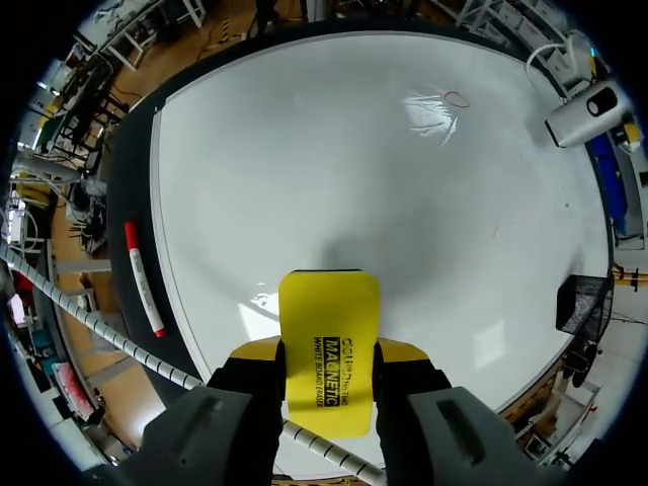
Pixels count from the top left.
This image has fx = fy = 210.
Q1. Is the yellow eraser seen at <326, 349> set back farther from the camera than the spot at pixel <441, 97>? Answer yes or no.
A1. no

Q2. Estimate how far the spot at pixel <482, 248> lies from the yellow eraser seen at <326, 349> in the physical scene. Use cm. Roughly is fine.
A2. about 18 cm

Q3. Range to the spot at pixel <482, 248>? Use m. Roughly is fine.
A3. about 0.17 m

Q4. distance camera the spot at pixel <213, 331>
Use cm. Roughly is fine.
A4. about 17 cm

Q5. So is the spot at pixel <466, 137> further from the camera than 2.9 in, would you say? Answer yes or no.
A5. yes

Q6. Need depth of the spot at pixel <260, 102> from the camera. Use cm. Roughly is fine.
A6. about 18 cm

